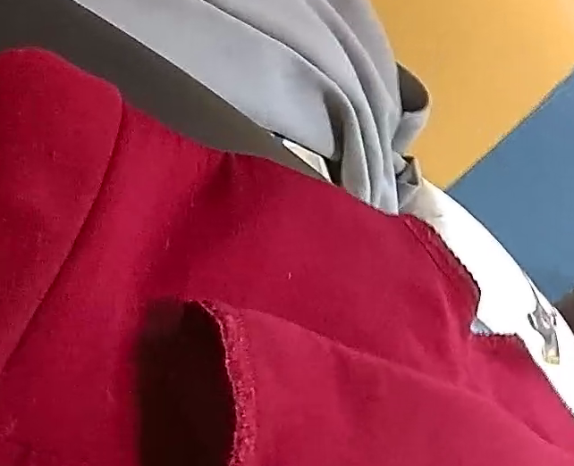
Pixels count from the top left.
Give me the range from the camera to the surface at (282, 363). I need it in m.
0.140 metres

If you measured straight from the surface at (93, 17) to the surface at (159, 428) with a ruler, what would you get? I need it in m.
0.201 metres

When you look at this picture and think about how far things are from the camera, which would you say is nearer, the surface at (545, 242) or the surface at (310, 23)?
The surface at (310, 23)

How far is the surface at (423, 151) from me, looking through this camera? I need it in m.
0.816 metres

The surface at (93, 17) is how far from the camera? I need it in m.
0.236 metres

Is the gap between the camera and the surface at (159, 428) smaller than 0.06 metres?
No

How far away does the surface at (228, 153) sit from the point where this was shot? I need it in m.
0.195 metres

